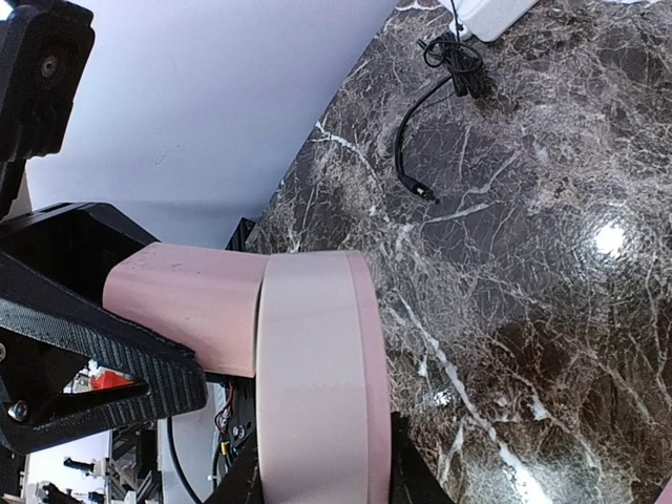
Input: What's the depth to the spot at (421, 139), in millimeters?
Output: It's 237 millimeters away.
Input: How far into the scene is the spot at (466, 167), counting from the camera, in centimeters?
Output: 19.7 centimeters or so.
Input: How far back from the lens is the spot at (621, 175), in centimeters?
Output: Approximately 11.6 centimeters.
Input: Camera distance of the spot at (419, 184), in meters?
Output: Roughly 0.222 meters.
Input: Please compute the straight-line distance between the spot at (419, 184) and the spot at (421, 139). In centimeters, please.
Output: approx 3.9 centimeters
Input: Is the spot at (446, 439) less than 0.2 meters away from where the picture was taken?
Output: yes
